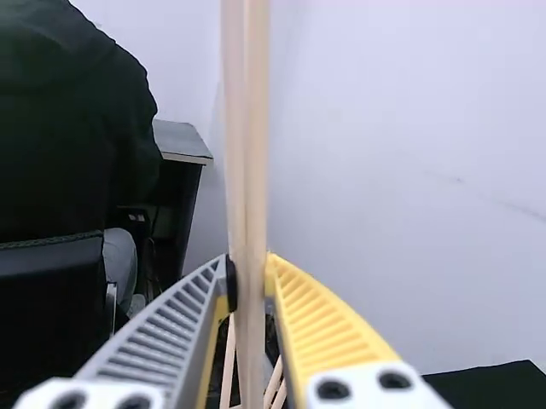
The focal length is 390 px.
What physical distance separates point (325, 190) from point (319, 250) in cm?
16.7

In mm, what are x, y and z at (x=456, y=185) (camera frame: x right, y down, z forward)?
(363, -27, 732)

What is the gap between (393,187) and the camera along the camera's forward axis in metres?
0.860

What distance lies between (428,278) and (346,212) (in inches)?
10.52

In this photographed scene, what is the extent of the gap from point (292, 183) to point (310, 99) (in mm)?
251

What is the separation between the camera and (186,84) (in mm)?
1295

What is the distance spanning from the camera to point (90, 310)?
13.24 inches

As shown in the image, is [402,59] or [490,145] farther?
[402,59]

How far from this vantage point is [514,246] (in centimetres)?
64.2

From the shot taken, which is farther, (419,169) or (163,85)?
(163,85)

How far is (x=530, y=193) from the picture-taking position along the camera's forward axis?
2.049ft

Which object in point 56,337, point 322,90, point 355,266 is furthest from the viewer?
point 322,90

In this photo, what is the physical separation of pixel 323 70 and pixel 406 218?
0.486m

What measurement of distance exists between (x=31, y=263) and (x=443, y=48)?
31.09 inches

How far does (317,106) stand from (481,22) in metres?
0.462

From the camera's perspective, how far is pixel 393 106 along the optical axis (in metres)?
0.871

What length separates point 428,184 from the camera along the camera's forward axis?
78.5cm

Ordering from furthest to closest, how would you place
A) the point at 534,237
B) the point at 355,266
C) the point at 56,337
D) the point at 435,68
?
the point at 355,266
the point at 435,68
the point at 534,237
the point at 56,337

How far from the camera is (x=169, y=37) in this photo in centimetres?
123.6

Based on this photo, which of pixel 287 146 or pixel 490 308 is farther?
pixel 287 146

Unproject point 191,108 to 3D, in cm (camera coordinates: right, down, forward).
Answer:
(-24.6, -31.1, 132.6)

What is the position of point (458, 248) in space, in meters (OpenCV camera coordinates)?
(0.363, 0.091, 0.726)

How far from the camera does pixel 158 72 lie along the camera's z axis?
1.276m
